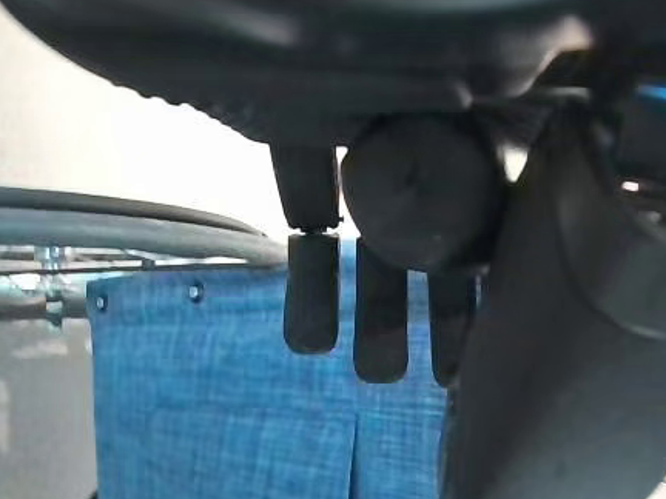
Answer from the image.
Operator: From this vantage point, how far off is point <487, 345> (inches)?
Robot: 2.5in
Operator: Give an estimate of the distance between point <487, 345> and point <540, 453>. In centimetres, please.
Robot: 1.7cm
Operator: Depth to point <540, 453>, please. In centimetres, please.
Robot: 5.9cm
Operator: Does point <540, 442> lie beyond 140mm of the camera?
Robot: no
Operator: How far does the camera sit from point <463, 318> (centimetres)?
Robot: 12.8cm
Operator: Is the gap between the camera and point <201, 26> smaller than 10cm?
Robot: yes
